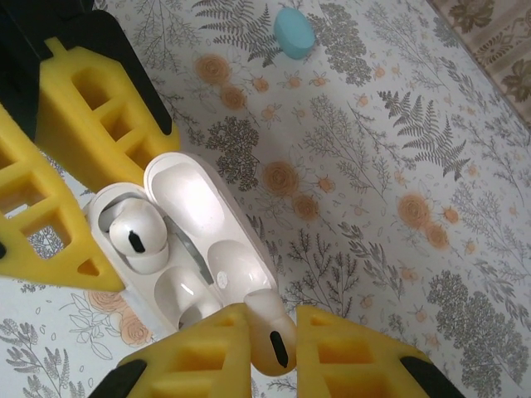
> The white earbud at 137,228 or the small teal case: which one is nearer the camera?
The white earbud, it seems.
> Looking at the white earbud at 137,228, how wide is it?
1.5 cm or so.
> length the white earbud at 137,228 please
I'd guess 2.3 cm.
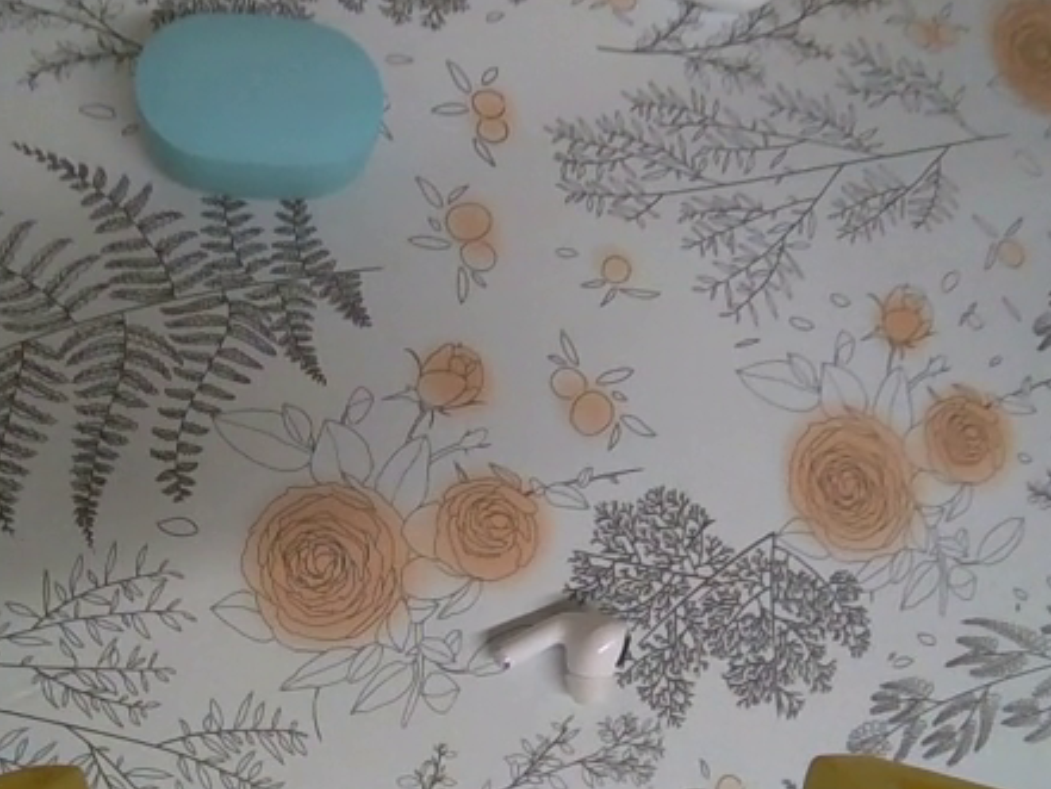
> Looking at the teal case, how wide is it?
5.7 cm or so.
